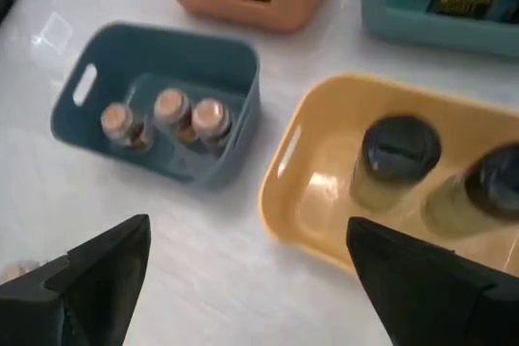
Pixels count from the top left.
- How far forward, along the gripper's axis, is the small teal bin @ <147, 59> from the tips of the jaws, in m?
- 0.302 metres.
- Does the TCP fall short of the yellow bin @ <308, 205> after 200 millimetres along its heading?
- No.
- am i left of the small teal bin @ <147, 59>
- No.
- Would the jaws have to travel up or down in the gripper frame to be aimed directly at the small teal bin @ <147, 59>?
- Up.
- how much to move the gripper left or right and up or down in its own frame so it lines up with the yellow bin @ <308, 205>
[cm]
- 7.2 centimetres right and 7.5 centimetres down.
